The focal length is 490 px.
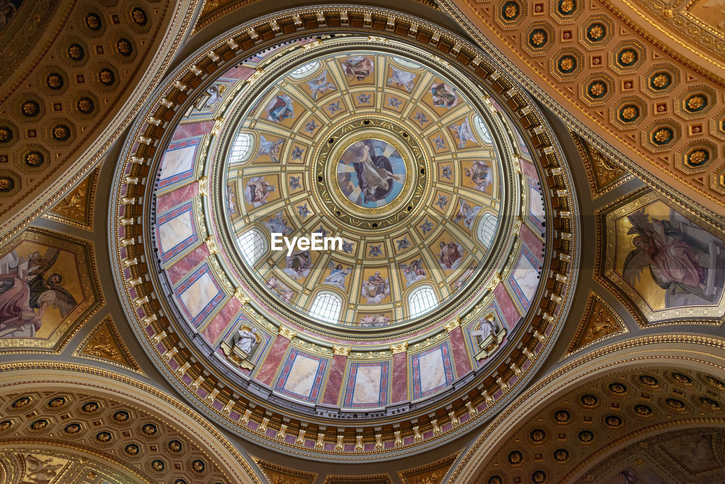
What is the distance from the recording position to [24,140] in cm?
1306

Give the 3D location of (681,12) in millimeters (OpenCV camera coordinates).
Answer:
(6585, -4727, 10086)

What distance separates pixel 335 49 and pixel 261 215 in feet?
38.9

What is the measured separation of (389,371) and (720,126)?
16.2 m

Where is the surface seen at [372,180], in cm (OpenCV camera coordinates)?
(63, -392, 3116)

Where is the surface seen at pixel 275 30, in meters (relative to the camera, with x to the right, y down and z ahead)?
(-2.50, -6.08, 14.05)

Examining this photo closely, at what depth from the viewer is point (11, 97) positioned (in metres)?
12.6

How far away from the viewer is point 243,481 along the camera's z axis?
1709 cm

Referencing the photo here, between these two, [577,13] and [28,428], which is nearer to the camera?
[577,13]

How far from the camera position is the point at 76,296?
1583cm

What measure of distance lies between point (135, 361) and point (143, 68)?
9781 mm

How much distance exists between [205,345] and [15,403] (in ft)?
22.0

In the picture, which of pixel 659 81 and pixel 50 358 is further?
pixel 50 358

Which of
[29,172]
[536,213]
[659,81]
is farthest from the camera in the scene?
[536,213]

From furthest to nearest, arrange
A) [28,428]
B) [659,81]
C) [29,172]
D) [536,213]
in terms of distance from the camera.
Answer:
[536,213]
[28,428]
[29,172]
[659,81]

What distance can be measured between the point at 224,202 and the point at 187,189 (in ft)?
10.1

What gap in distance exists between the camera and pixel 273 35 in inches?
563

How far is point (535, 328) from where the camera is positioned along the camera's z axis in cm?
1753

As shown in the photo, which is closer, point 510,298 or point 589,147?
point 589,147

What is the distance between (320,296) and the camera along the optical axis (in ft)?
90.6

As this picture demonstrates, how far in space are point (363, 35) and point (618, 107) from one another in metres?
7.56

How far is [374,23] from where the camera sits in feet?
45.1

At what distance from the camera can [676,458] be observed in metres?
15.7
